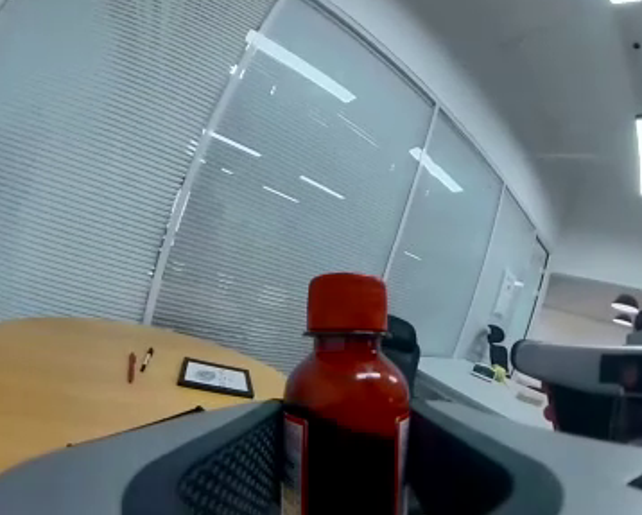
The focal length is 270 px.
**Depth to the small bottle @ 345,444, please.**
69 mm.

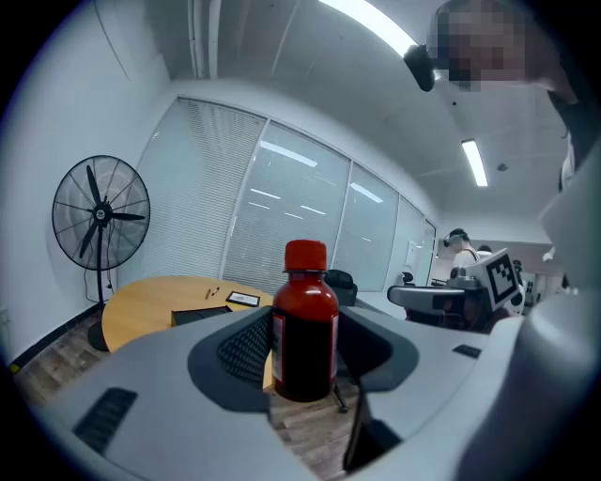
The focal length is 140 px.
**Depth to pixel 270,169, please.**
1236 mm.

